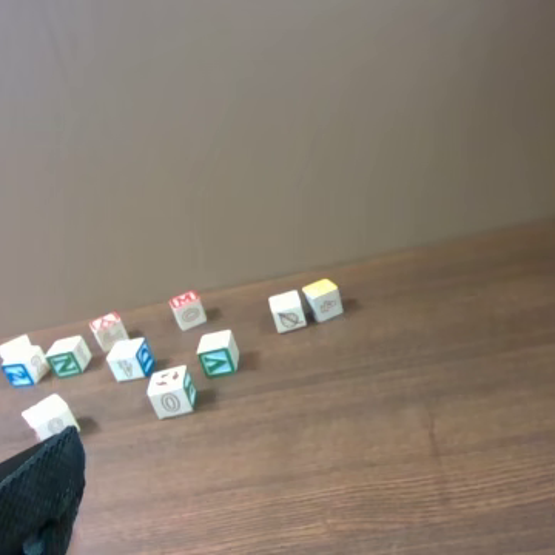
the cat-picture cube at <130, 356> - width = 3.9 centimeters
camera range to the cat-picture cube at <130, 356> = 48.2 centimeters
